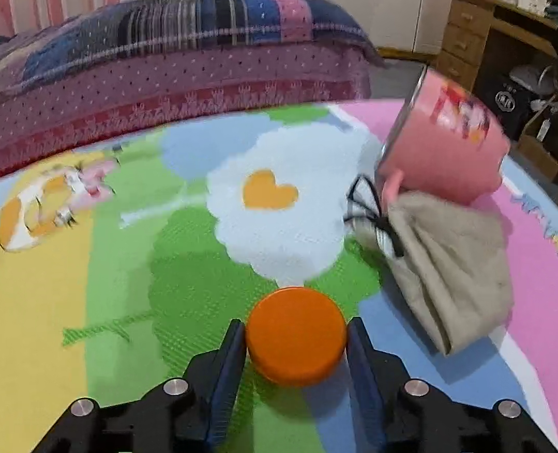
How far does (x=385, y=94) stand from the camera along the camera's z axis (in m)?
1.595

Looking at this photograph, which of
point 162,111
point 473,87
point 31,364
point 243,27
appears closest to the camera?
point 31,364

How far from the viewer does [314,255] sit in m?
0.163

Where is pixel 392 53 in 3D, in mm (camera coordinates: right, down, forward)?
(868, -1376, 2141)

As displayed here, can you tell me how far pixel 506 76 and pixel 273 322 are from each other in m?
2.025

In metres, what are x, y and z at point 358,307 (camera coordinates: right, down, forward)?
(0.037, 0.037, 0.142)

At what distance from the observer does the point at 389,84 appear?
1.719m

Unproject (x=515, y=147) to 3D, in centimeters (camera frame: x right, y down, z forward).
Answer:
(122.3, -44.3, 130.4)

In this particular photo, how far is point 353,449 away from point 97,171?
227mm

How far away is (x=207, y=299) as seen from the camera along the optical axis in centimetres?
14.4

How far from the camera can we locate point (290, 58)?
791 millimetres

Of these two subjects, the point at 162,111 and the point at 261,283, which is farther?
the point at 162,111

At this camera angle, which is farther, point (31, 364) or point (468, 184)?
point (468, 184)

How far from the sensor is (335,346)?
112mm

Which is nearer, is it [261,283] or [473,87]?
[261,283]

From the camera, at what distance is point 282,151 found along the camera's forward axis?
0.221 meters

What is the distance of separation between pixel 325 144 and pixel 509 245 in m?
0.147

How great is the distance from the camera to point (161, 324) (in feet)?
0.442

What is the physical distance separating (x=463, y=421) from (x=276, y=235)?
0.129 m

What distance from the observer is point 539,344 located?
119mm

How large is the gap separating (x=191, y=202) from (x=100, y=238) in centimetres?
6.0

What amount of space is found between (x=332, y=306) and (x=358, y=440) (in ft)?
0.182

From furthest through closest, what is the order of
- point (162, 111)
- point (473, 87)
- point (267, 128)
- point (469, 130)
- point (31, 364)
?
point (473, 87)
point (162, 111)
point (267, 128)
point (469, 130)
point (31, 364)
